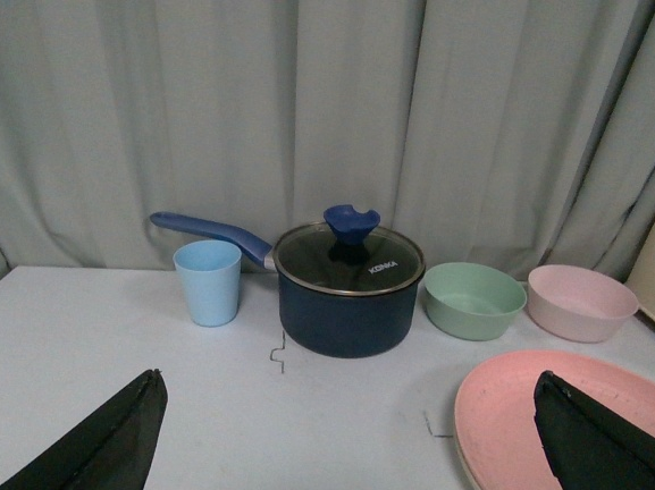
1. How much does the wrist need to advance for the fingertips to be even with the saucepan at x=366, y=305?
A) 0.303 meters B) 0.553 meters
A
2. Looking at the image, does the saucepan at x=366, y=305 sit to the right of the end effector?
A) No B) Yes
B
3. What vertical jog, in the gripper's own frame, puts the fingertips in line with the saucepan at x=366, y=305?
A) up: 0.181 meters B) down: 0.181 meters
B
